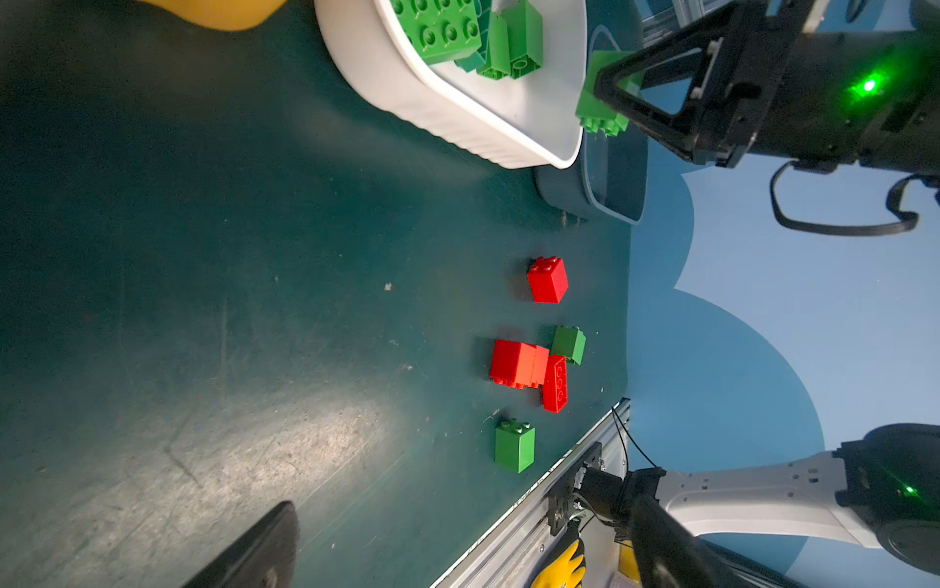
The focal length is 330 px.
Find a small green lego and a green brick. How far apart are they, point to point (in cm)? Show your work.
Small green lego: at (438, 23), depth ~ 20.6 cm
Green brick: at (514, 433), depth ~ 34.9 cm
Offset across the image ~ 29.4 cm
Depth offset = 34.9 - 20.6 = 14.3 cm
Total distance = sqrt(offset across the image**2 + depth offset**2) = sqrt(29.4**2 + 14.3**2) = 32.7 cm
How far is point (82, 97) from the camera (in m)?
0.126
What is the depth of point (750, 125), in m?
0.170
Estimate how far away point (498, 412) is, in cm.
36.4
